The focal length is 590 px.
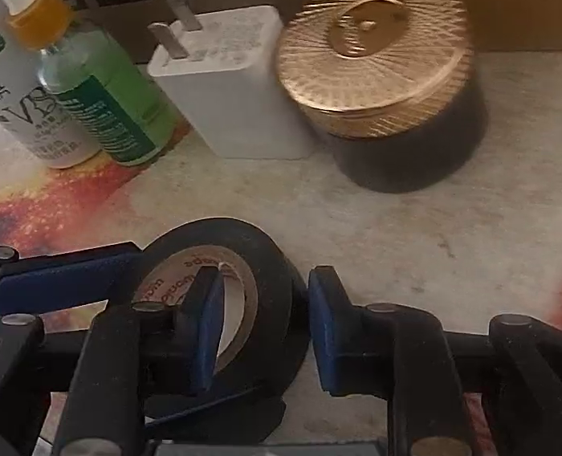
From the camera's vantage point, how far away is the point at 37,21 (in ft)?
0.58

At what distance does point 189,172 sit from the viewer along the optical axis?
22.0cm

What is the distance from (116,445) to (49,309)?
0.13 m

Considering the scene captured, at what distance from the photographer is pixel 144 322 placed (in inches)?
3.90

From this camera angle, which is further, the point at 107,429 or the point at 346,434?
the point at 346,434

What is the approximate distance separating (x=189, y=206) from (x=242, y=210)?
0.074 feet

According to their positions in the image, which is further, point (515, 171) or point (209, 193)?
point (209, 193)

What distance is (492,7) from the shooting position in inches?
6.67

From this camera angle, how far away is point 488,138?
0.17 m

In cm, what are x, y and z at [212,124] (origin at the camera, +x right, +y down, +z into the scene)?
(-2.3, -3.4, 19.7)

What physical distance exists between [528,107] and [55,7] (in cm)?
15.8

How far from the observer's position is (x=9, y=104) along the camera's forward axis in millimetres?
215

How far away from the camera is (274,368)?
5.35 inches

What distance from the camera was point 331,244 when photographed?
181 millimetres

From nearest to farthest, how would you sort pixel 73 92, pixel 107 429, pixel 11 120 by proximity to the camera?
pixel 107 429 → pixel 73 92 → pixel 11 120

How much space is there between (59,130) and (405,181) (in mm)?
142

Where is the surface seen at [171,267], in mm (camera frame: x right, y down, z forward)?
(-30, 11, 162)

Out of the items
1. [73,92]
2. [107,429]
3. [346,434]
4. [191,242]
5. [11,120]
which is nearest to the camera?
[107,429]

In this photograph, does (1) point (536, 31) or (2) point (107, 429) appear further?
(1) point (536, 31)

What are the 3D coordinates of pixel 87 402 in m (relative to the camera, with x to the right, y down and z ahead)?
(-0.024, 0.022, 0.070)

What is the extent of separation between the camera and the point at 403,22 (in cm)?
15.2

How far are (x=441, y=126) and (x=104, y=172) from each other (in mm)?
143

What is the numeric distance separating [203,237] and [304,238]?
0.123ft
